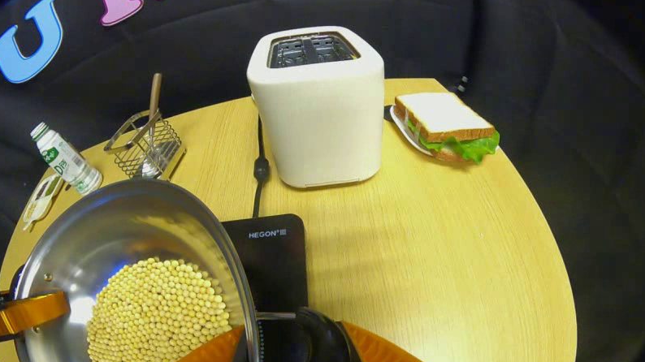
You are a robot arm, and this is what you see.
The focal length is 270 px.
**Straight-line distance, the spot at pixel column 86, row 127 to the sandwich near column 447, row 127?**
Around 91.1 cm

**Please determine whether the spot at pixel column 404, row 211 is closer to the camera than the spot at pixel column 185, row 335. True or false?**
False

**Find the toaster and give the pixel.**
column 317, row 105

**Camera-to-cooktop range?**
Around 20.2 cm

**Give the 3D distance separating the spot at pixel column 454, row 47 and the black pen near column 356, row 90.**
The camera can't see the black pen from here.

